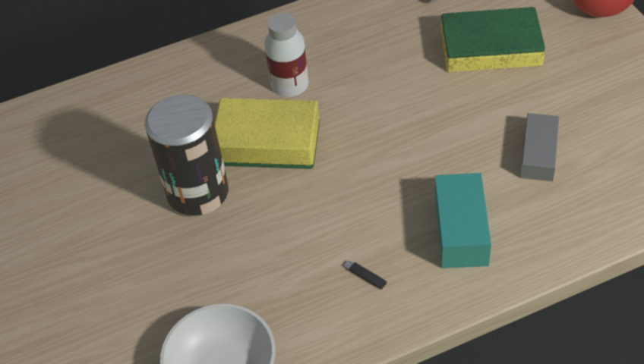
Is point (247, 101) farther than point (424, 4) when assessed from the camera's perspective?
No

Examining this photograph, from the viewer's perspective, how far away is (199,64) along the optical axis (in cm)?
119.3

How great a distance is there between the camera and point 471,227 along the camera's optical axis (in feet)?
3.19

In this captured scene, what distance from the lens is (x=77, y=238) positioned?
1.04 m

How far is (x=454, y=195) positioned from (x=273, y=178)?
20.0 centimetres

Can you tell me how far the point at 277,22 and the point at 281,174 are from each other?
0.17 meters

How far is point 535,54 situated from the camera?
3.728 feet

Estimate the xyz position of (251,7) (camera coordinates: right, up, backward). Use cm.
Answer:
(-17.4, 43.3, -249.8)

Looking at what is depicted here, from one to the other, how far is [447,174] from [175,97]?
282 millimetres

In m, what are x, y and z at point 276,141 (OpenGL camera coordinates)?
(-0.048, 0.043, -1.063)

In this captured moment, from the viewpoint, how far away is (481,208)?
3.238 feet

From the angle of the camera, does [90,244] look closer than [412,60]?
Yes

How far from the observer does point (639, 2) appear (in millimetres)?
2414

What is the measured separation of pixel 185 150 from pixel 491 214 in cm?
31.6

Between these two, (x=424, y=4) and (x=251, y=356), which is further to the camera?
(x=424, y=4)

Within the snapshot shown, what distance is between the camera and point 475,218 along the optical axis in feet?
3.21

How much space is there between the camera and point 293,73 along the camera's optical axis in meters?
1.12
